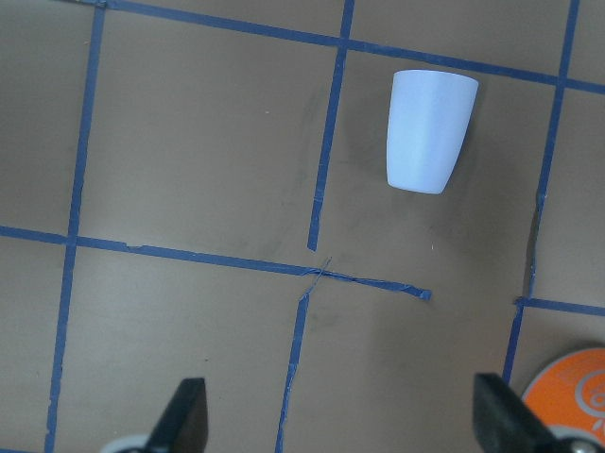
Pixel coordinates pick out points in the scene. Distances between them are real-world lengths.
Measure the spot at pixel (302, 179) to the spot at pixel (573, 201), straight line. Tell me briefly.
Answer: Estimated: 30 cm.
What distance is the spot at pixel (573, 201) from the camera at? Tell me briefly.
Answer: Estimated at 48 cm.
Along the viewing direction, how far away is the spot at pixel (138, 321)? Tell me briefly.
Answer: It's roughly 46 cm from the lens.
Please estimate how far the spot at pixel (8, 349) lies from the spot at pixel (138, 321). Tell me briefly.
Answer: 14 cm
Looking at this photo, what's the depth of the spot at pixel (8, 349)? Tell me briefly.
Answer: It's 45 cm away.
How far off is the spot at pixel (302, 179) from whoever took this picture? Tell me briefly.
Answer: Somewhere near 46 cm.
